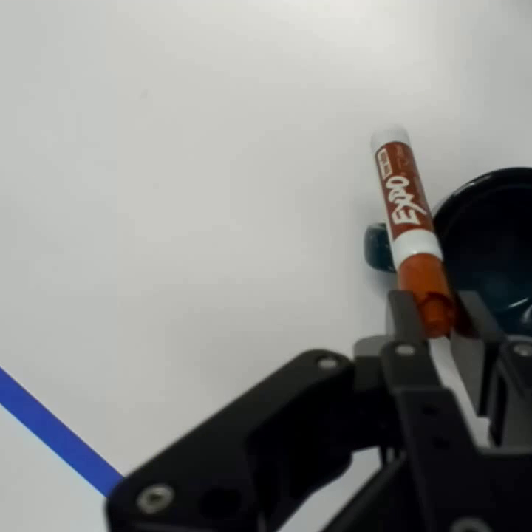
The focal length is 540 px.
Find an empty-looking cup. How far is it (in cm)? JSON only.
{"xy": [530, 250], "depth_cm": 35.5}
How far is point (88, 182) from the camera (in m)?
0.391
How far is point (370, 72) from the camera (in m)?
0.362
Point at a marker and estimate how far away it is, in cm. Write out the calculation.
Position in the image: (406, 196)
Edges: (389, 241), (433, 229)
Apparent size = √((433 - 389)² + (241 - 229)²) = 46 px
Physical size ≈ 1.7 cm
Distance from the camera = focal length × physical size / apparent size = 540 × 1.7 / 46 = 20.0 cm
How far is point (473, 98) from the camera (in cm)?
35.9
